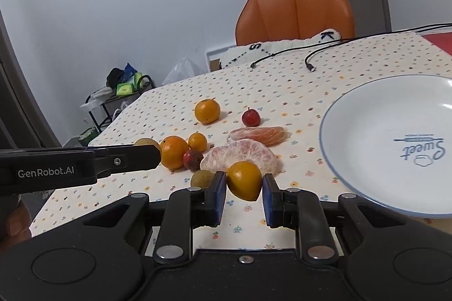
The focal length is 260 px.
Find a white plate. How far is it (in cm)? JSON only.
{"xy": [425, 146], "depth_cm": 21.0}
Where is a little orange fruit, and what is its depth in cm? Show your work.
Position in the image: (243, 175)
Opposite edges: (244, 161), (244, 200)
Span in pixels = 200 − 161 = 39 px
Physical span ≈ 2.3 cm
Depth = focal length × physical span ÷ span in pixels = 260 × 2.3 ÷ 39 = 15.3 cm
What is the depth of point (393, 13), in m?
1.475
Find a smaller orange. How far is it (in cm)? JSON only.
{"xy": [197, 139], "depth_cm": 32.4}
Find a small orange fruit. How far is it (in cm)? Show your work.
Position in the image: (207, 110)
Opposite edges: (195, 117), (219, 105)
Span in pixels = √((219 − 195)² + (117 − 105)²) = 27 px
Physical span ≈ 4.0 cm
Depth = focal length × physical span ÷ span in pixels = 260 × 4.0 ÷ 27 = 38.5 cm
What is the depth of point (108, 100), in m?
1.912
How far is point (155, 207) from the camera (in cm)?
8.9
